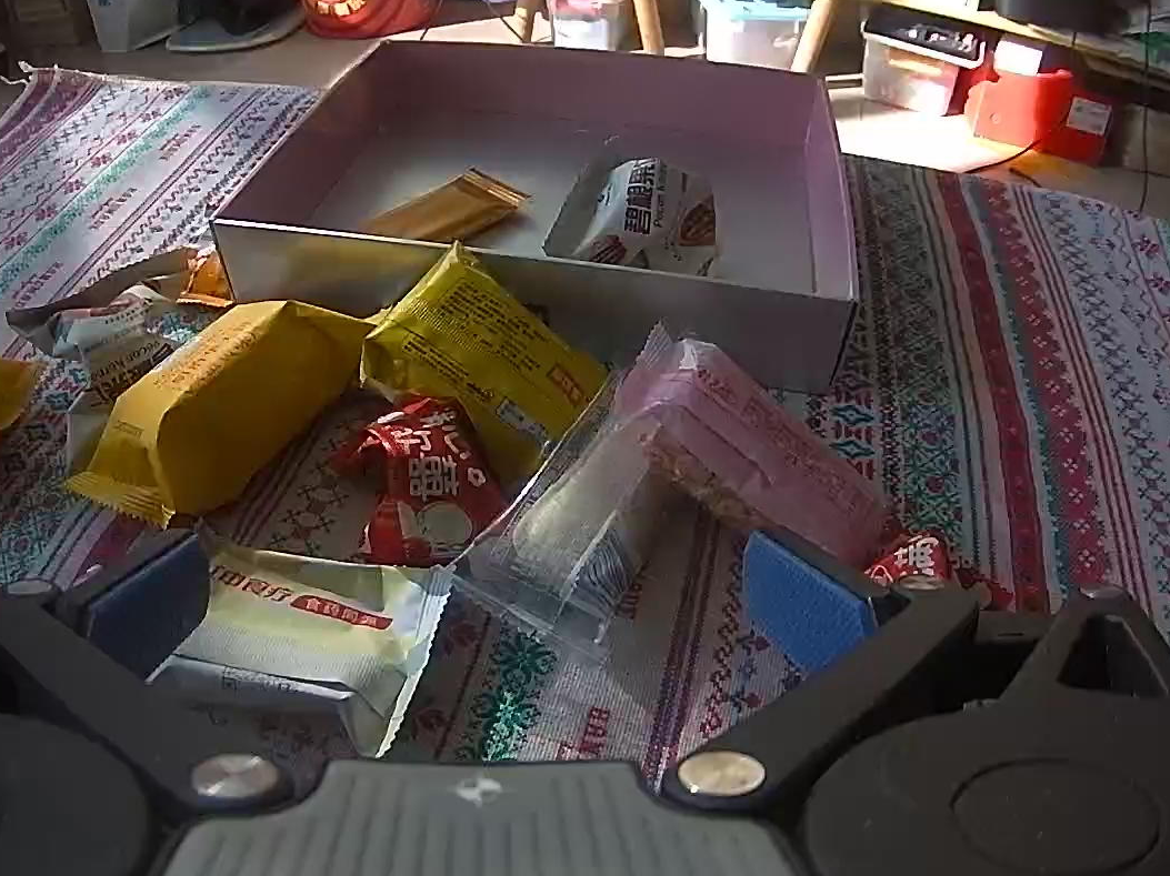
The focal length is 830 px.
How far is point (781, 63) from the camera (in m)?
1.159
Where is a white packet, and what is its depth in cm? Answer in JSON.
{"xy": [639, 217], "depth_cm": 30.3}
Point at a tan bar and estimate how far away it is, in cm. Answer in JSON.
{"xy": [450, 208], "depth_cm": 37.6}
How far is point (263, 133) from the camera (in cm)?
47.4
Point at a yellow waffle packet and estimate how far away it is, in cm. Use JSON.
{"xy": [217, 400], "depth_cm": 25.7}
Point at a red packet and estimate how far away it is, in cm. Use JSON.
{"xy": [422, 483], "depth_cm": 23.6}
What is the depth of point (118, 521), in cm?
27.3
